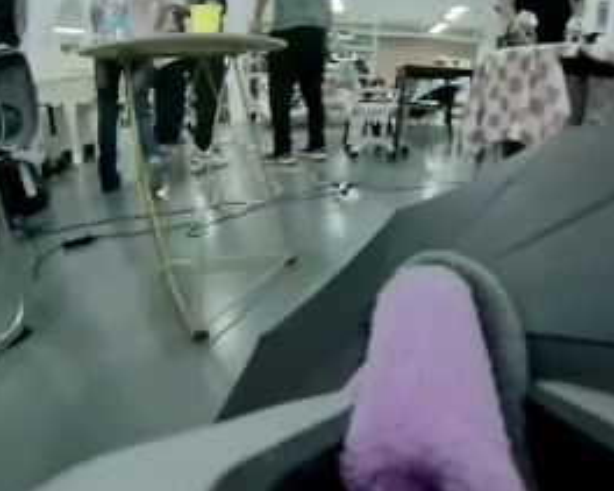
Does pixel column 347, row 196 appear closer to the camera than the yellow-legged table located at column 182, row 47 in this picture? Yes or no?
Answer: No.
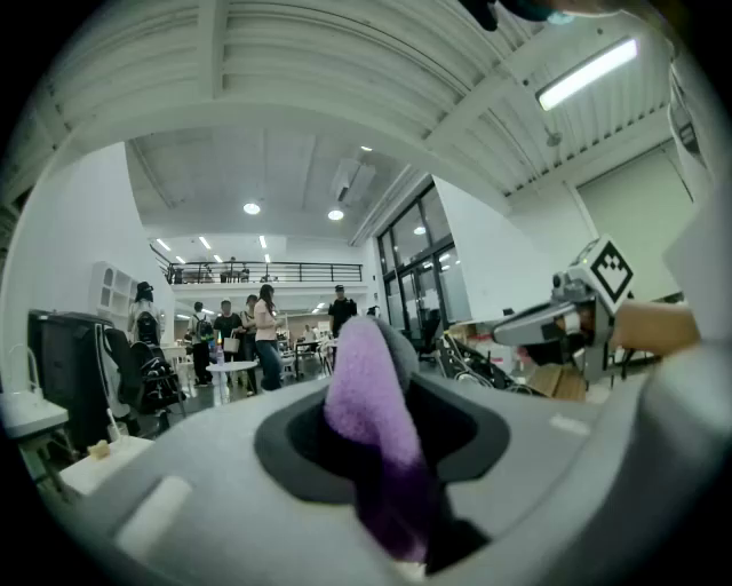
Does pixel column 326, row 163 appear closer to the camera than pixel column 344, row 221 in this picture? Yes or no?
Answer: Yes.
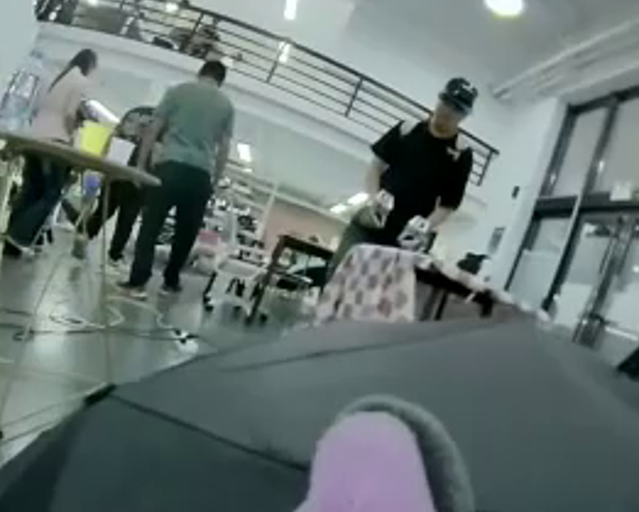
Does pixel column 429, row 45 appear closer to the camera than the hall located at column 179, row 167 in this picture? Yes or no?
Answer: No.
